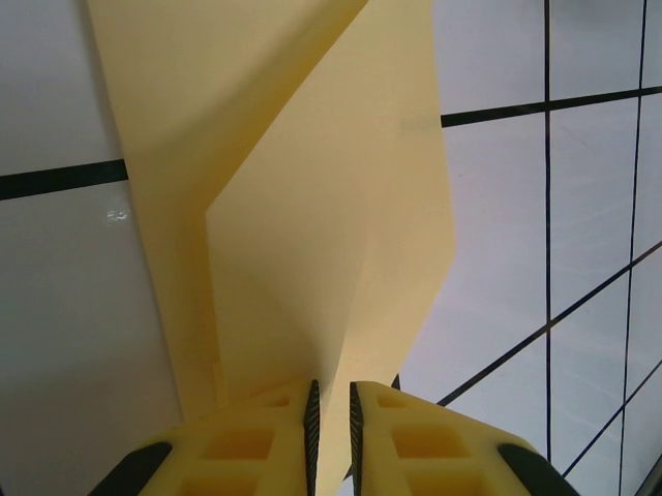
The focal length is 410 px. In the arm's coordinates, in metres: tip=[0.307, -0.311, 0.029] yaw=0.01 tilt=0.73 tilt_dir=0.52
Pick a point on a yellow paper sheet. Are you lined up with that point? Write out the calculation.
Yellow paper sheet: at (223, 118)
Spot straight below the gripper: (315, 386)
Gap right in the picture ≈ -0.016 m
Gap up in the picture ≈ 0.063 m
Picture right, in the arm's axes = (cos(yaw), sin(yaw)) = (cos(0.01), sin(0.01)) = (1.000, 0.010)
Picture up, in the arm's axes = (-sin(yaw), cos(yaw)) = (-0.010, 1.000)
Move = gap right × picture right + gap up × picture up = -0.016 × (1.000, 0.010) + 0.063 × (-0.010, 1.000) = (-0.017, 0.063) m
Target = tip + move = (0.307, -0.311) + (-0.017, 0.063) = (0.290, -0.248) m
Length of the move = √((-0.017)² + 0.063²) = 0.065 m
Lined up (within 0.02 m)? 0.065 ≥ 0.02, so no
